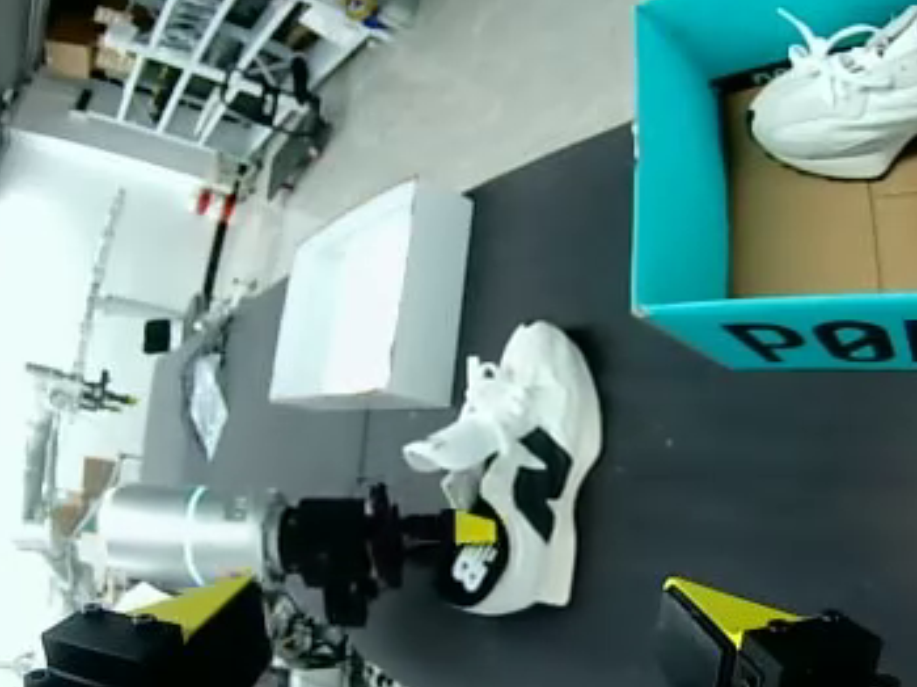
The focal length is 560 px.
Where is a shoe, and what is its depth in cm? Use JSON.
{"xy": [517, 457], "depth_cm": 49.1}
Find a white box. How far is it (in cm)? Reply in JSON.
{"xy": [370, 323], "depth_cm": 88.1}
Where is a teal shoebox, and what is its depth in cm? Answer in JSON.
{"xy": [713, 30], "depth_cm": 37.2}
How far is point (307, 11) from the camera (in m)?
2.788
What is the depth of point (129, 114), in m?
3.889
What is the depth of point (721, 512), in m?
0.420
